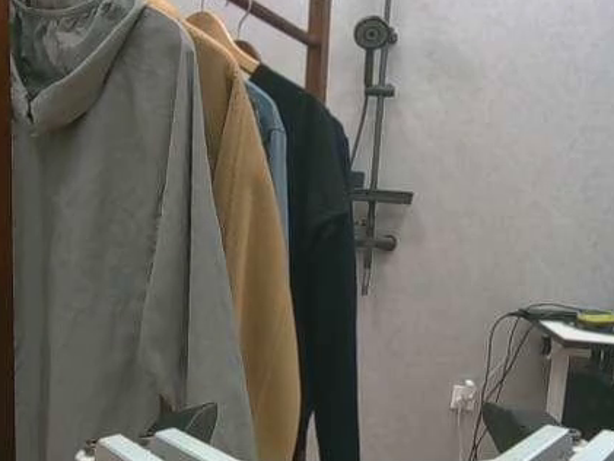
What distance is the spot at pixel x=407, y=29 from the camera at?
212 centimeters.
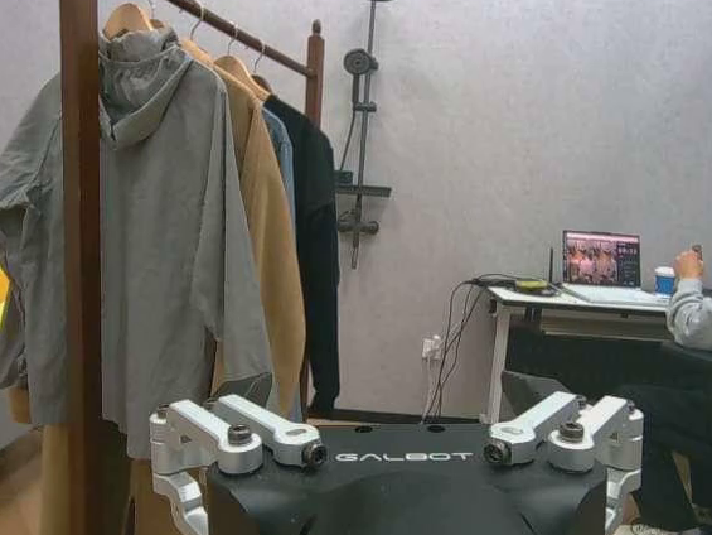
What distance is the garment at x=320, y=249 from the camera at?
114 centimeters.
